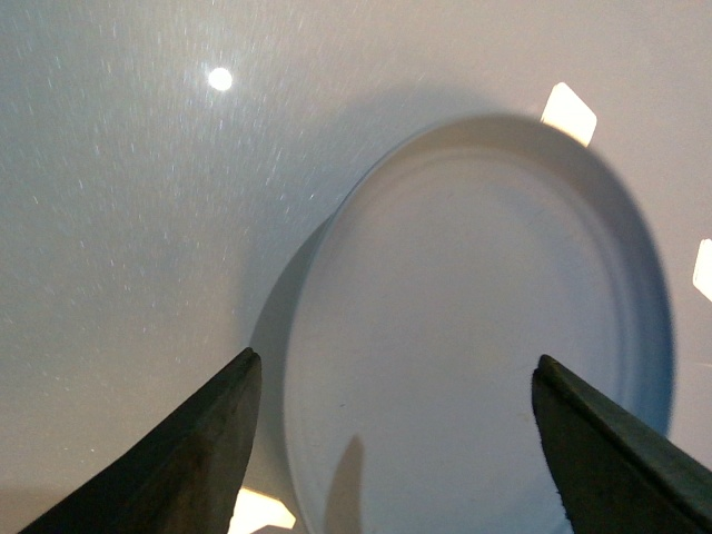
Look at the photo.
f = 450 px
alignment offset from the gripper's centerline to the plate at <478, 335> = Right: 4 cm, down: 5 cm.
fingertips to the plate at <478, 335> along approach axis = 7 cm.
